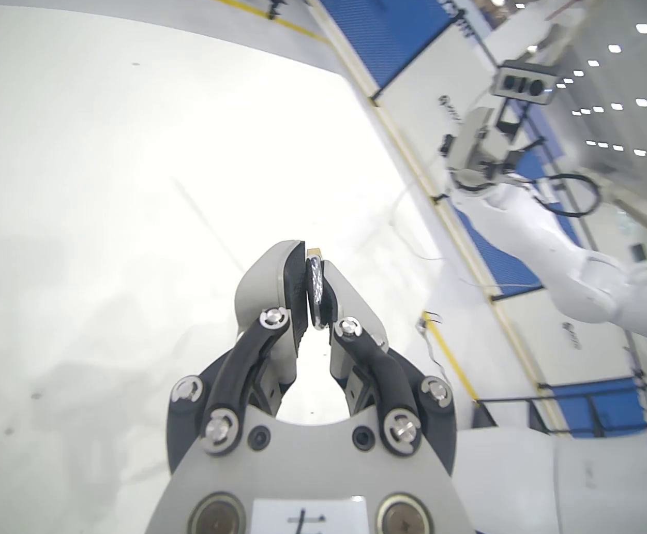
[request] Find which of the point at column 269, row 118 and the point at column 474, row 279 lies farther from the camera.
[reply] My answer is the point at column 474, row 279.
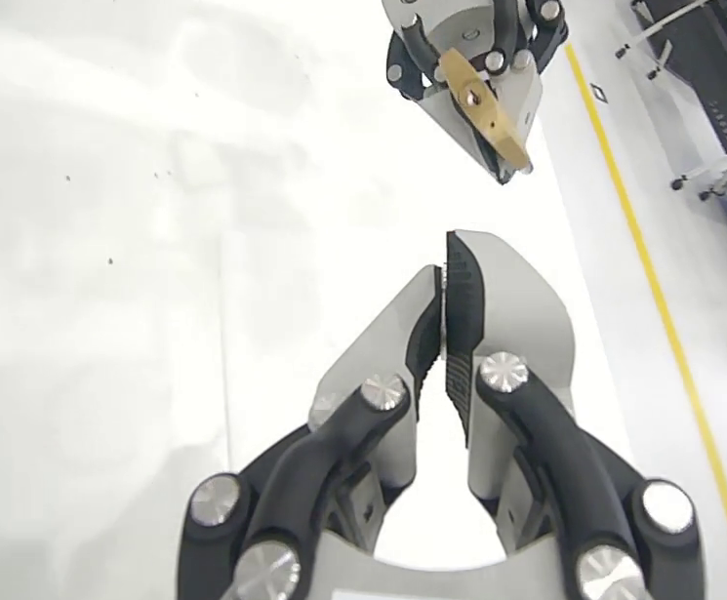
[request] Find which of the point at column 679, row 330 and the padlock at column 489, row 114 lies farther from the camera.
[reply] My answer is the point at column 679, row 330.
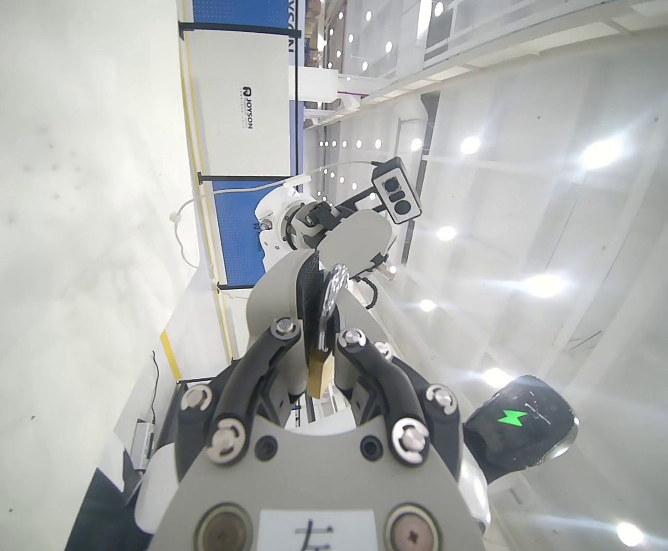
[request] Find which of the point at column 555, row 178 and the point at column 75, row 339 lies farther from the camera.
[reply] My answer is the point at column 555, row 178.
